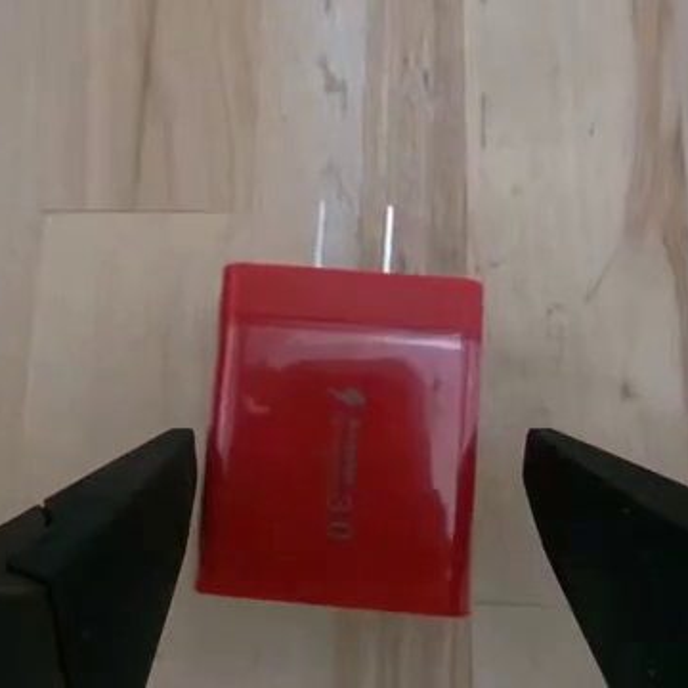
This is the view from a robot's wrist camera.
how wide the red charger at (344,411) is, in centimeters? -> My estimate is 4.2 centimeters.
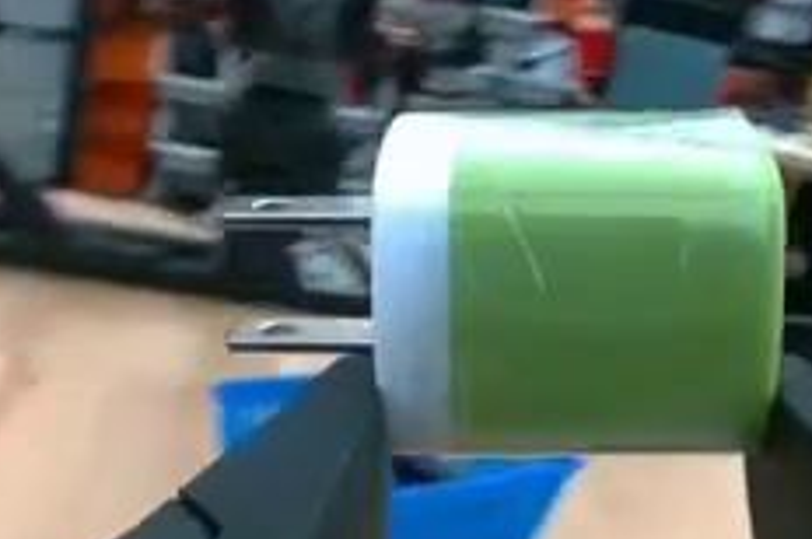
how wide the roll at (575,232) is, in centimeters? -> My estimate is 3.5 centimeters.
